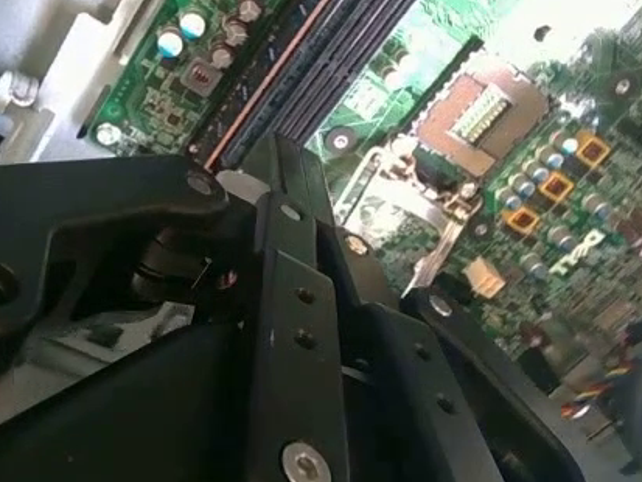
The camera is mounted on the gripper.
The photo places the spot at <41, 108> at a depth of 20 cm.
In this image, the depth of the spot at <120, 311> is roughly 10 cm.
From where the picture was taken, the spot at <488, 282> is about 26 cm away.
